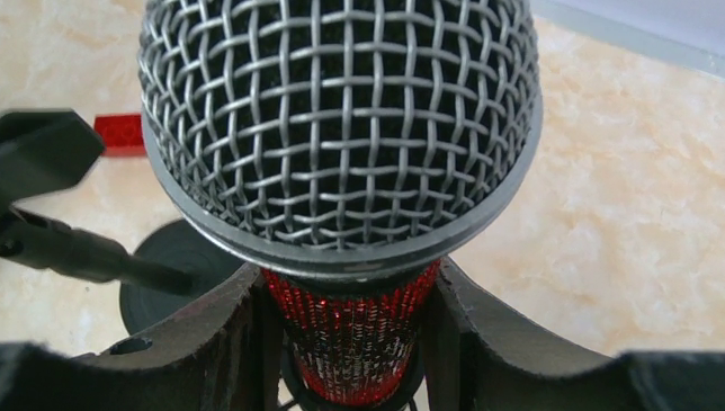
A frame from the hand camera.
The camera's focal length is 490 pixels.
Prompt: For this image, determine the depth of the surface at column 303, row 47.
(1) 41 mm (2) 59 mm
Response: (2) 59 mm

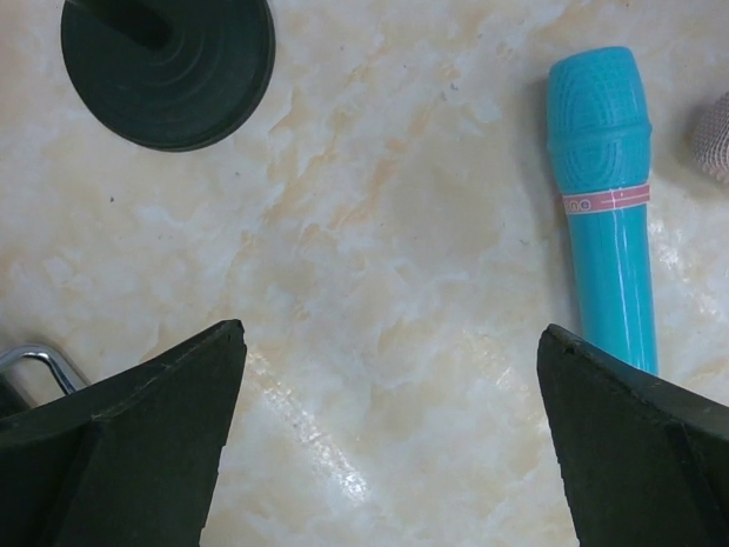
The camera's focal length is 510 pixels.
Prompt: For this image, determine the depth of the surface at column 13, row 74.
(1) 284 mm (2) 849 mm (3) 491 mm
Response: (1) 284 mm

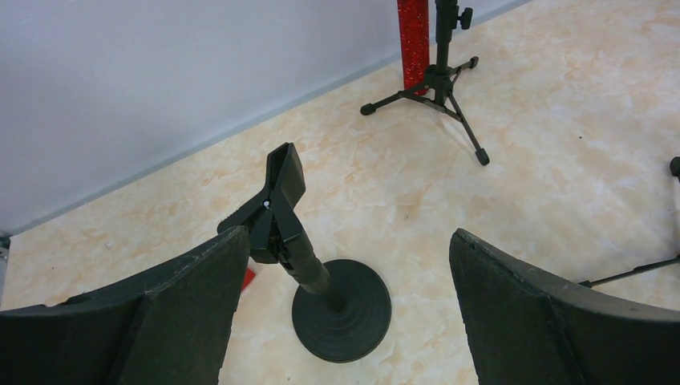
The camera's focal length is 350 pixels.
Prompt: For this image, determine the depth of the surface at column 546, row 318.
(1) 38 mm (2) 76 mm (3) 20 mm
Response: (2) 76 mm

